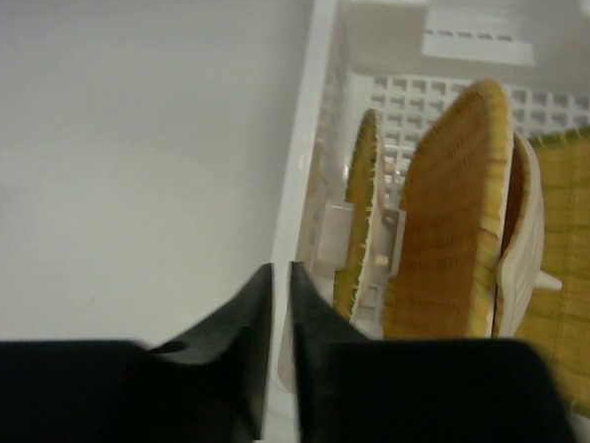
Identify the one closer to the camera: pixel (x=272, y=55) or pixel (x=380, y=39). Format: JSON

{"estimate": "pixel (x=380, y=39)"}

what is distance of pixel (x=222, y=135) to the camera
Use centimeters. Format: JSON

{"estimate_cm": 43.7}

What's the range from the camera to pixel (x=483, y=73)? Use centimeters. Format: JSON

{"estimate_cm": 38.5}

